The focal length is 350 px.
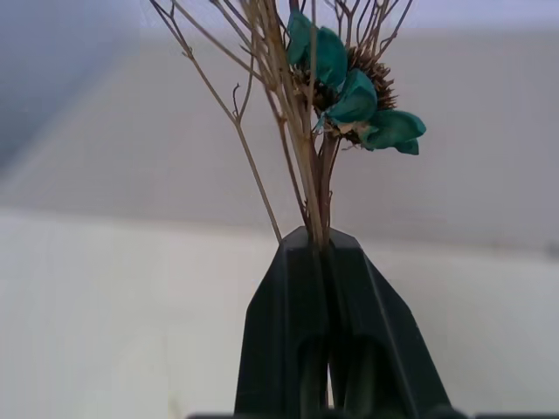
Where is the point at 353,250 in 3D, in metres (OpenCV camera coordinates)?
(0.016, 0.009, 0.078)

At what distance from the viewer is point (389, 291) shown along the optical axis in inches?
2.73

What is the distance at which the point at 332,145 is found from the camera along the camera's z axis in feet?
0.299

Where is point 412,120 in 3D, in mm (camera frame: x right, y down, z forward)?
(37, -26, 97)

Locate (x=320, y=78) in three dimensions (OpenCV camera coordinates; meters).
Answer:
(0.011, -0.036, 0.091)

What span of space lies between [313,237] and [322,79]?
0.139 ft

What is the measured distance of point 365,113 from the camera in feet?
0.301

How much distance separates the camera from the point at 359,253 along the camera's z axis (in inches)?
3.04

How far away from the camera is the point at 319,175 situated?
8.9 centimetres

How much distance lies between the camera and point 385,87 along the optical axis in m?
0.099

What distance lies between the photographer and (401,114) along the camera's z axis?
0.096m

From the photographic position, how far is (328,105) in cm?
9.3

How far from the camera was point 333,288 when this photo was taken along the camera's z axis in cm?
7.0

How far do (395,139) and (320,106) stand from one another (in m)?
0.023
